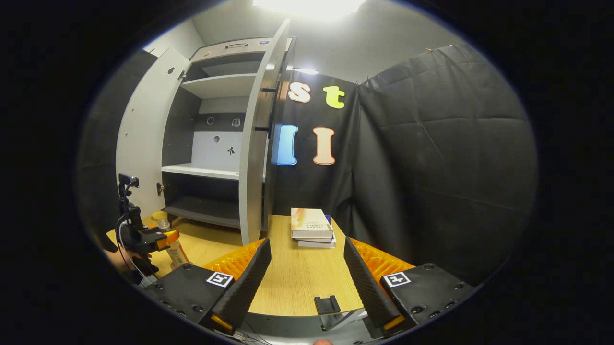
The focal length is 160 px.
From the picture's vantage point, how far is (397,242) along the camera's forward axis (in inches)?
27.02

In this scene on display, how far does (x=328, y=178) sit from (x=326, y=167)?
0.096 m

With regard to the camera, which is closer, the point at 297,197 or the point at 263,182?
the point at 263,182

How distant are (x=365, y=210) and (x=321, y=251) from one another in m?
0.527

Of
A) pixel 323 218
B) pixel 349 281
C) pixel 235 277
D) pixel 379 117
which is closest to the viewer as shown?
pixel 235 277

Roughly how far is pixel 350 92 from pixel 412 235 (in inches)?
52.96

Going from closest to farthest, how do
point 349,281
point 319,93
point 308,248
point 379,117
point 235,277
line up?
point 235,277 < point 349,281 < point 308,248 < point 379,117 < point 319,93

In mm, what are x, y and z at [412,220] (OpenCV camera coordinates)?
(554, 268, 634)

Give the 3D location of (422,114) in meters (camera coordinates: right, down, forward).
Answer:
(0.608, -0.369, 0.572)

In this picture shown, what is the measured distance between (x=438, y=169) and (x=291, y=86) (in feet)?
3.670

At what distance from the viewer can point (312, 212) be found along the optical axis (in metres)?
0.805

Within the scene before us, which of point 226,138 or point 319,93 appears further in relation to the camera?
point 319,93

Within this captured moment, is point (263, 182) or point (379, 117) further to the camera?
point (379, 117)

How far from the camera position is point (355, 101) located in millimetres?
1150

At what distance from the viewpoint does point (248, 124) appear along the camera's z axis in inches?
9.49

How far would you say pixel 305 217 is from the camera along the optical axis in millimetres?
730

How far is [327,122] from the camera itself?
1.080 metres

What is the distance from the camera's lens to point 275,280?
383 millimetres

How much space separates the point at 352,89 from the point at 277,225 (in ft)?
4.575

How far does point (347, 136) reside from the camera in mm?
1148

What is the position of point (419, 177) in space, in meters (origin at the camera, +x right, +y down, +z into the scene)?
(0.567, 0.009, 0.624)

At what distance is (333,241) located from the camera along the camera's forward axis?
62.8 centimetres

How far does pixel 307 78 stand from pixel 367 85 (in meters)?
0.515
